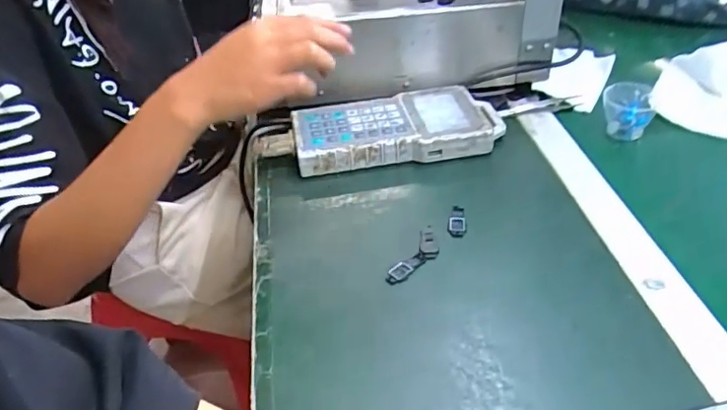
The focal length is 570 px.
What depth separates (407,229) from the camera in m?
0.499

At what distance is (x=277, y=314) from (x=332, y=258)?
0.070 m

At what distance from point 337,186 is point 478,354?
0.229m

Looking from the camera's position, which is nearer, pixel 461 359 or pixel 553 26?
pixel 461 359

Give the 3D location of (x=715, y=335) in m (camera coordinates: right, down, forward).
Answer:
(0.265, 0.098, 0.427)

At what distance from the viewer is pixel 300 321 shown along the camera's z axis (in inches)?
17.08

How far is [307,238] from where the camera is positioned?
0.505 m

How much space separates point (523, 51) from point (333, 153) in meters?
0.258

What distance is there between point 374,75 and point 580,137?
24.5cm

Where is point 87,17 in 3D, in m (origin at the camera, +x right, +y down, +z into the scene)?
(-0.301, -0.204, 0.619)

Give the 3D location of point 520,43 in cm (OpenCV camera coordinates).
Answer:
(17.6, -18.1, 63.7)

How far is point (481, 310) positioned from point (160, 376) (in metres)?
0.241

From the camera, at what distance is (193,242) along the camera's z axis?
0.769 metres

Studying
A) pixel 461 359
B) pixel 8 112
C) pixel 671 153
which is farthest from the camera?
pixel 671 153

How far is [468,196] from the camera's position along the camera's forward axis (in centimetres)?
53.4

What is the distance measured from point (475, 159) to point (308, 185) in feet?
0.567

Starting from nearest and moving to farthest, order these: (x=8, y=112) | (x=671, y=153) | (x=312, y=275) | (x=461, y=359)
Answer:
(x=461, y=359) → (x=312, y=275) → (x=8, y=112) → (x=671, y=153)

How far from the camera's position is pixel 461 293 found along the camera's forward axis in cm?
45.4

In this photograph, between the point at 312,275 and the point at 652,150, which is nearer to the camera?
the point at 312,275

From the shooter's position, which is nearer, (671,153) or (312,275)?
(312,275)

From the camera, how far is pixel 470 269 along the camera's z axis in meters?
0.474

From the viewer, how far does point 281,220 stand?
1.736ft

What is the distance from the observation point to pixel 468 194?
1.759 ft
